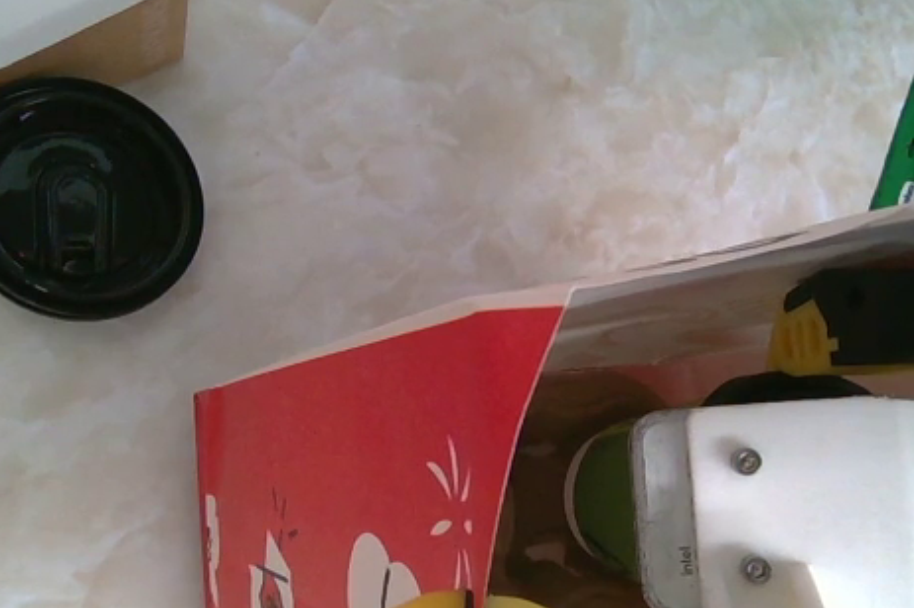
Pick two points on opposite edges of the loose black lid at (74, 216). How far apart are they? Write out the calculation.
Real size ≈ 9.1 cm
Opposite edges: (74, 77), (74, 318)
Size in the image = 318 - 77 = 241 px
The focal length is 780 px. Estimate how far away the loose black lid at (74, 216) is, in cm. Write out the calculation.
Distance = focal length · real size / size in the image = 780 · 9.1 / 241 = 29.5 cm
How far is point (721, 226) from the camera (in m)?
0.46
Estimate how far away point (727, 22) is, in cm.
49.4
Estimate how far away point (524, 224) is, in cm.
40.8
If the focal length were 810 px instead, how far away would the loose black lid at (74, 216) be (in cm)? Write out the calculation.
Distance = focal length · real size / size in the image = 810 · 9.1 / 241 = 30.6 cm
